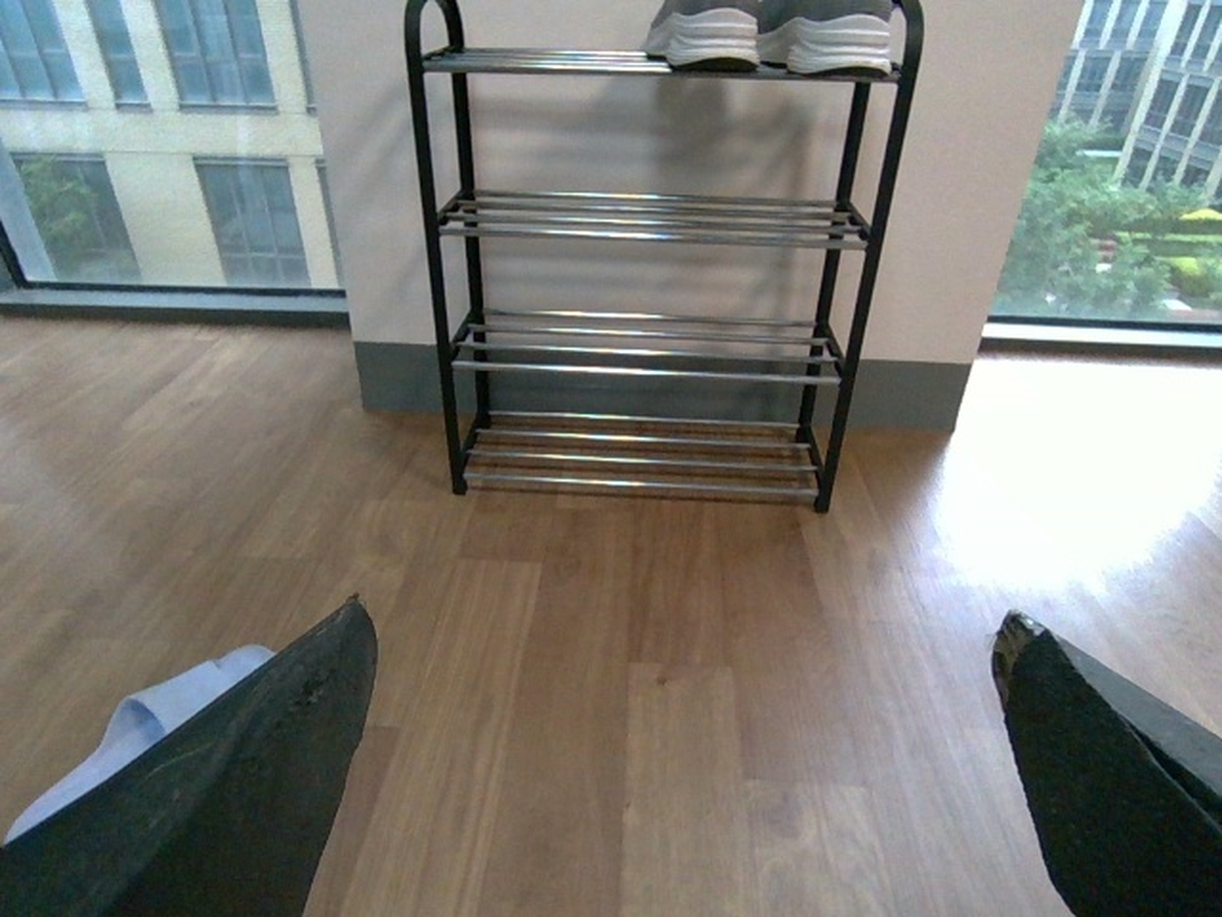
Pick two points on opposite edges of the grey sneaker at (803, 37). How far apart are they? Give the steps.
Actual size ≈ 11.4 cm
Edges: (758, 37), (888, 37)
Size in pixels = 888 - 758 = 130 px
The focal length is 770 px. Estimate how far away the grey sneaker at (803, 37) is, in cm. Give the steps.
Distance = focal length · actual size / size in pixels = 770 · 11.4 / 130 = 67.5 cm
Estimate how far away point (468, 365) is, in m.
1.030
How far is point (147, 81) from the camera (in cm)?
144.0
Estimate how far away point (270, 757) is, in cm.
7.6
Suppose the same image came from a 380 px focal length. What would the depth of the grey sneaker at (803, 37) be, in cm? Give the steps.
Distance = focal length · actual size / size in pixels = 380 · 11.4 / 130 = 33.3 cm
